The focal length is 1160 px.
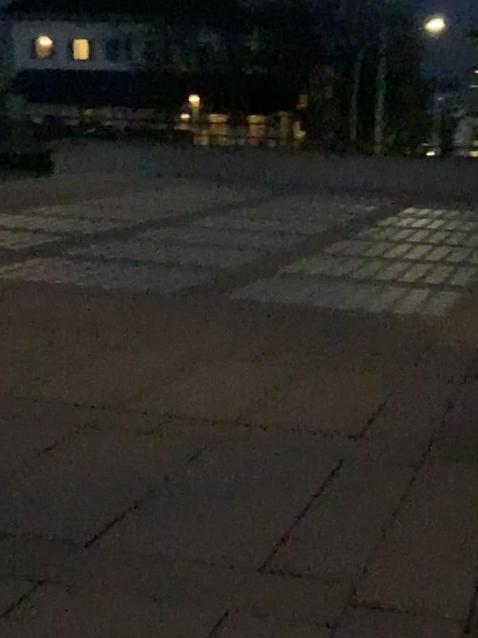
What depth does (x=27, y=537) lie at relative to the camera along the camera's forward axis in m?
4.72

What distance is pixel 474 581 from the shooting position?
14.7 feet

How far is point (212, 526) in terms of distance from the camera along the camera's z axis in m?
4.91

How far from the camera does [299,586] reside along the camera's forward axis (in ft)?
14.3
